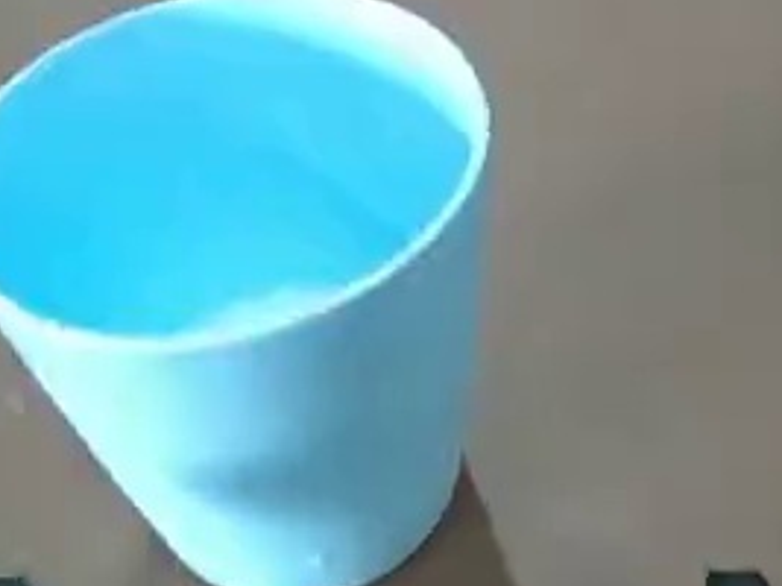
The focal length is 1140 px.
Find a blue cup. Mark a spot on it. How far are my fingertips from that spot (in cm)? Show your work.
Where the fingertips would meet: pixel (381, 581), depth ≈ 15.6 cm
Blue cup: pixel (209, 215), depth ≈ 20.1 cm
Forward = object depth - fingertip depth = 20.1 - 15.6 = 4.5 cm
Right of the fingertips ≈ -3.3 cm
Down from the fingertips ≈ -4.9 cm
Total distance = √(forward² + right² + down²) = √(4.5² + (-3.3)² + (-4.9)²) = 7.4 cm
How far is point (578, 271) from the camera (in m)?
0.248
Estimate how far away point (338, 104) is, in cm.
18.6
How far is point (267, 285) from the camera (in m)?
0.214
